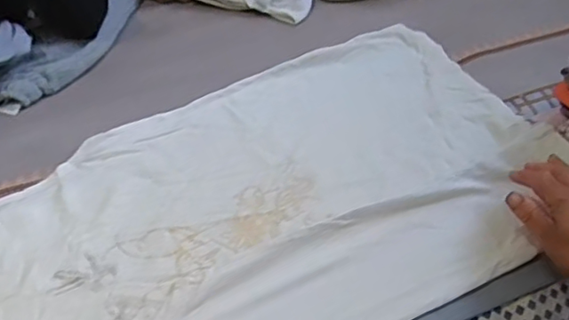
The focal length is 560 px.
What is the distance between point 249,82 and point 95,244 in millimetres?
298

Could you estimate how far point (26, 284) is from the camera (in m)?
0.567

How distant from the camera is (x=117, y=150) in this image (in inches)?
27.37

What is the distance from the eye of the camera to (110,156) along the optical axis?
2.269 ft

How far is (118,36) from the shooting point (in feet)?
2.824

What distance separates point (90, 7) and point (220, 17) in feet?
0.589

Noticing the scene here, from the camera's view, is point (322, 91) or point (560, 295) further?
point (322, 91)

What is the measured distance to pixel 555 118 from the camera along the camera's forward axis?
654 mm

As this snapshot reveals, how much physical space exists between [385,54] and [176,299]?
1.453ft

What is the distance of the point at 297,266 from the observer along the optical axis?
0.553 meters

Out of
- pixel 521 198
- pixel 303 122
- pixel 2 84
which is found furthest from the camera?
pixel 2 84

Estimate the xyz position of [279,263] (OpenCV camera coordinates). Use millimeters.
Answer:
(-4, 105, 558)

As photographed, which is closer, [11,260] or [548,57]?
[11,260]

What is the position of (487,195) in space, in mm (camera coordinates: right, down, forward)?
(219, 38, 591)

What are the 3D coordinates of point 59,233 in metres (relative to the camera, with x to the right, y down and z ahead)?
(-0.235, 0.080, 0.610)

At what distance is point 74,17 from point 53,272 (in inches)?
15.67

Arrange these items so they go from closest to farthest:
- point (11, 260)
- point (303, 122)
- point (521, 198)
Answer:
1. point (521, 198)
2. point (11, 260)
3. point (303, 122)

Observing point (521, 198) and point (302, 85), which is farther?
point (302, 85)

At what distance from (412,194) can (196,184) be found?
243mm

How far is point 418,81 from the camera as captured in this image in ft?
2.425

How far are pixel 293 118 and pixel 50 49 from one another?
35.8cm

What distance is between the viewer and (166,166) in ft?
2.210

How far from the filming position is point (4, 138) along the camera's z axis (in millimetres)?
746
